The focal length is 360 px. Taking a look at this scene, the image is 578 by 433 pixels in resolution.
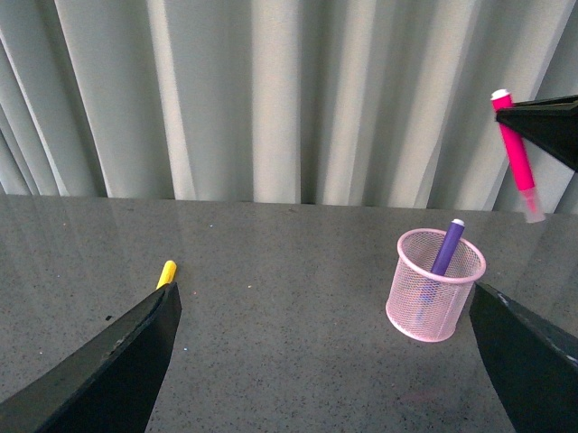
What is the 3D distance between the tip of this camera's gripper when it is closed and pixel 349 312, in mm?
355

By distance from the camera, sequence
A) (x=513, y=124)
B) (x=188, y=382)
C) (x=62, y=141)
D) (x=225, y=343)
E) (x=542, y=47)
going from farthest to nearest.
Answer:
(x=62, y=141), (x=542, y=47), (x=225, y=343), (x=188, y=382), (x=513, y=124)

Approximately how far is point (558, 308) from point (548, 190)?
0.992ft

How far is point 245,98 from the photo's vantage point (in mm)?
602

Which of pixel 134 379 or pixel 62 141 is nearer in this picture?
pixel 134 379

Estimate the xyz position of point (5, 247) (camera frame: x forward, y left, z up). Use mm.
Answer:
(531, 421, -38)

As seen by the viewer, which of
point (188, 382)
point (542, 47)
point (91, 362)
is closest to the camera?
point (91, 362)

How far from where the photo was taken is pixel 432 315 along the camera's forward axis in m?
0.38

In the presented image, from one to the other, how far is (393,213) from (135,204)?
0.47 meters

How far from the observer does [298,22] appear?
1.649 feet

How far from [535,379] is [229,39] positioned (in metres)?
0.58

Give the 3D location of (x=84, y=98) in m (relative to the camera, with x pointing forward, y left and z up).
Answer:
(0.543, 0.311, 0.188)

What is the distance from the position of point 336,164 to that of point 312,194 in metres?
0.09

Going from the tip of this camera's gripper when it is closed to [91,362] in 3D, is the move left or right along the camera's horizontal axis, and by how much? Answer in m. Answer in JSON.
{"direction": "left", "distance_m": 0.047}

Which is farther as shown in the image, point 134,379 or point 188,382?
point 188,382

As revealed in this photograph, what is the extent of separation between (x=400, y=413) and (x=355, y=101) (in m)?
0.44

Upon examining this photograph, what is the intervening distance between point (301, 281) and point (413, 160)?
12.14 inches

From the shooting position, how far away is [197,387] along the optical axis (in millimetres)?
346

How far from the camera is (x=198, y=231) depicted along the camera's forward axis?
583 mm

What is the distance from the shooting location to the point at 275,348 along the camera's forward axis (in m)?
0.39

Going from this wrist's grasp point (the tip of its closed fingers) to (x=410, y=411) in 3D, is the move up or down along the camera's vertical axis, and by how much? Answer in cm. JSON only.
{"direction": "down", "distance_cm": 15.5}

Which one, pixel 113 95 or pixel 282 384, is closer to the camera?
pixel 282 384

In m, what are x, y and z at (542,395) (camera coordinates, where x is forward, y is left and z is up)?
(0.075, -0.053, -0.036)

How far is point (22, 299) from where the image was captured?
17.26 inches

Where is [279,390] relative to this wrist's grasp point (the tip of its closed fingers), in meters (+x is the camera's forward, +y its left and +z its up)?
(0.245, 0.018, -0.141)

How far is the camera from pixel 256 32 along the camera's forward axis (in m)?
0.52

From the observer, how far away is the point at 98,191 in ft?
2.27
